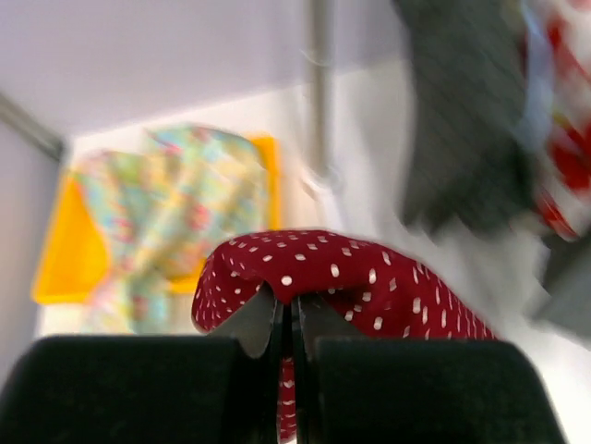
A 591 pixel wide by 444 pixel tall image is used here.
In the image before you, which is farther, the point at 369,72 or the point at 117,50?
the point at 369,72

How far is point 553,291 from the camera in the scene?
31.9 centimetres

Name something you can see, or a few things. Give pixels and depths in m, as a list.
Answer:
- skirt [342, 268]: 0.119 m

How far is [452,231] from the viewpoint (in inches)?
20.81

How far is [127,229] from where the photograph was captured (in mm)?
510

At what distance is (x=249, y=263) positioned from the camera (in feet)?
0.383

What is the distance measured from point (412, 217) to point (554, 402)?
10.75 inches

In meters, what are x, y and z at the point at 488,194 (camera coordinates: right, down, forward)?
(0.172, -0.028, 0.322)

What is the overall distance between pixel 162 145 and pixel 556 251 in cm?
55.7

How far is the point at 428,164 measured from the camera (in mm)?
345

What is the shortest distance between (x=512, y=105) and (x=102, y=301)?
0.484m

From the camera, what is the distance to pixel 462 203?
34.6 cm

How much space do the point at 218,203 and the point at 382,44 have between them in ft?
1.400

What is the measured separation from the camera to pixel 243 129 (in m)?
0.683

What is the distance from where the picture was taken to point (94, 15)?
534 mm

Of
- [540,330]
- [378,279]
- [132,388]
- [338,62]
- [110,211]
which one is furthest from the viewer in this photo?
[338,62]

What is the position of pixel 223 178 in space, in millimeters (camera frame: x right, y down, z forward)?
(-105, -68, 521)

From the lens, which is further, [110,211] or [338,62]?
[338,62]
